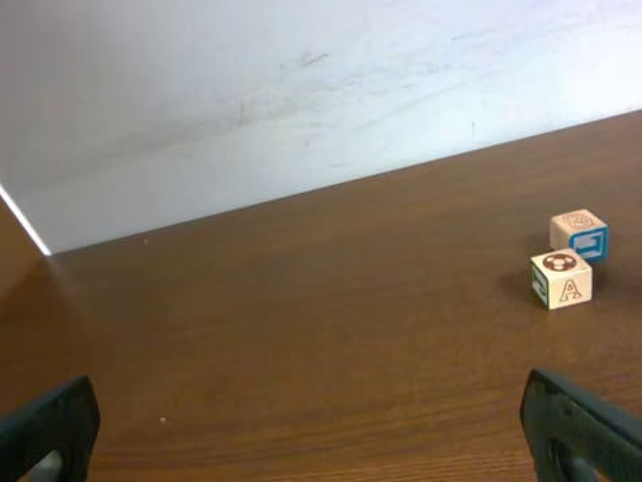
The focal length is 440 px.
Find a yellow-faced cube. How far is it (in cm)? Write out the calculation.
Pixel: (559, 267)
Endpoints: (556, 252), (568, 304)
Size in pixels = √((568 − 556)² + (304 − 252)²) = 53 px
True size ≈ 3.8 cm
Depth = focal length × true size ÷ size in pixels = 440 × 3.8 ÷ 53 = 31.5 cm
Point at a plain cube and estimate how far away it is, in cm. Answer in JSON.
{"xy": [577, 228], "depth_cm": 33.9}
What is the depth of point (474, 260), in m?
0.391
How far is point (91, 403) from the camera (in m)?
0.092
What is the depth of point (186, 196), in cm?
65.6
